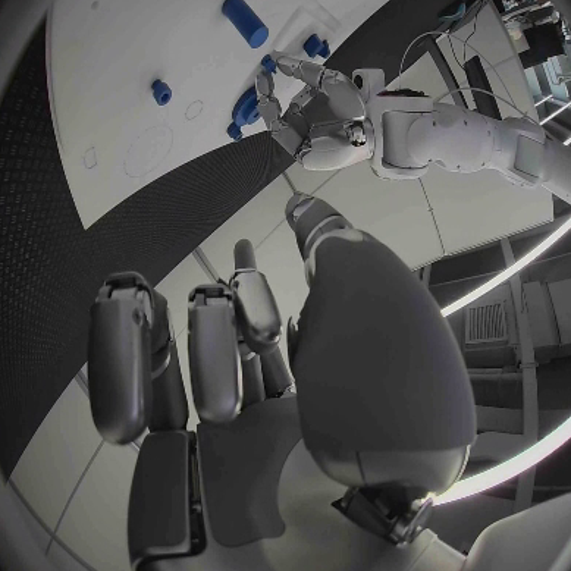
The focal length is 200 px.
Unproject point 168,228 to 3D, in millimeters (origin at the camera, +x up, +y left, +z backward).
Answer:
(106, 277, -415)

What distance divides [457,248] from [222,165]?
5.422ft

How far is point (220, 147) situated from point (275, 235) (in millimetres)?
1247

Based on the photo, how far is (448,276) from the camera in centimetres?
254.7

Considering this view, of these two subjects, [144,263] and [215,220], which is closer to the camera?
[144,263]

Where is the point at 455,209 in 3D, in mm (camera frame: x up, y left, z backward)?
(461, -1270, -1104)

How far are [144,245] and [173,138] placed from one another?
0.857 feet

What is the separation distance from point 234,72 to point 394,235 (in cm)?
155.3

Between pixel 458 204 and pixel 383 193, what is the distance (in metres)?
0.602

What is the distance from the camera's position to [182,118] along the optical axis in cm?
17.6

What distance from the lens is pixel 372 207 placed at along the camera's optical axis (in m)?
1.430

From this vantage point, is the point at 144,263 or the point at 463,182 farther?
the point at 463,182

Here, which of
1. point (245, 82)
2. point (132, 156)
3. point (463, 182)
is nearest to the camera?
point (132, 156)

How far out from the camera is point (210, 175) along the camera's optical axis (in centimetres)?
38.6

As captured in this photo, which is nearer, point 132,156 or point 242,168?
point 132,156

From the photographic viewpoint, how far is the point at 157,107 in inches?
5.31

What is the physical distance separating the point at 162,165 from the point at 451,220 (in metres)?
1.723

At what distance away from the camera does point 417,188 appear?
1.213 metres

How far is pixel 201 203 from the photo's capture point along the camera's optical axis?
481 millimetres

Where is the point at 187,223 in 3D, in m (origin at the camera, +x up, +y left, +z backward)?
(0.136, 0.276, -0.508)

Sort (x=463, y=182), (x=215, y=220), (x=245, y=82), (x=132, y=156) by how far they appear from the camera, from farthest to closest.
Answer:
(x=463, y=182), (x=215, y=220), (x=245, y=82), (x=132, y=156)

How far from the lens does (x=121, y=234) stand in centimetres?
25.8

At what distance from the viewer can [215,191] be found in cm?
48.8
